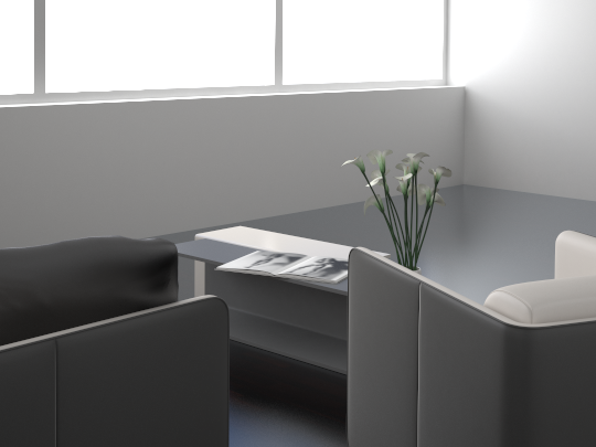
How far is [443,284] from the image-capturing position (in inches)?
201

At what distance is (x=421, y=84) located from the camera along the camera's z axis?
8.35 m

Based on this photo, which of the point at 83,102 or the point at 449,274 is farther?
the point at 83,102

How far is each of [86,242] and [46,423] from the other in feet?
1.23

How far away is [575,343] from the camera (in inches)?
81.6

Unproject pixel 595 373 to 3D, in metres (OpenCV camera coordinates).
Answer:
(0.63, 0.31, 2.10)

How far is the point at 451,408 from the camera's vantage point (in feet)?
7.59

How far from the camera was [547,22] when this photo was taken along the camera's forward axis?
7770 millimetres

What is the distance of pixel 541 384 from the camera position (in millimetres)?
2060

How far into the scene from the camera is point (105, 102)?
5.98 metres

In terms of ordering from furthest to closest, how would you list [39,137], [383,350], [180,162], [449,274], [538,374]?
1. [180,162]
2. [39,137]
3. [449,274]
4. [383,350]
5. [538,374]

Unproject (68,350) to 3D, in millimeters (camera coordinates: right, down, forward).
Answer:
(-455, 247, 2027)

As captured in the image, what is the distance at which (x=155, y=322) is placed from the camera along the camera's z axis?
85.7 inches

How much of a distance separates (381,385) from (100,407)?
0.86 metres

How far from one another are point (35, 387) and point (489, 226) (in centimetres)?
502

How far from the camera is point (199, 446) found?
2320 millimetres

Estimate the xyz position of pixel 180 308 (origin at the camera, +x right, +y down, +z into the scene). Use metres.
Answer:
(-0.26, 0.18, 2.23)

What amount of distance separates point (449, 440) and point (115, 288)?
85 cm

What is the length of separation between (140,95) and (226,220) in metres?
1.05

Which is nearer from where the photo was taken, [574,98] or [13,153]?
[13,153]

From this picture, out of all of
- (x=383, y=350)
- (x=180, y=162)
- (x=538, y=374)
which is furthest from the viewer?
(x=180, y=162)

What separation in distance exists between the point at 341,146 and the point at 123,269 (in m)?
5.40

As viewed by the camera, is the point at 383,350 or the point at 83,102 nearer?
the point at 383,350
